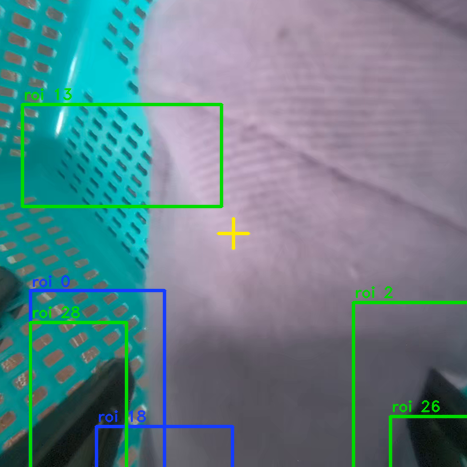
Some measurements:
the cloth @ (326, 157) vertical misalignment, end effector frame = Up: 0.072 meters
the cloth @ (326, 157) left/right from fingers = Right: 0.012 meters
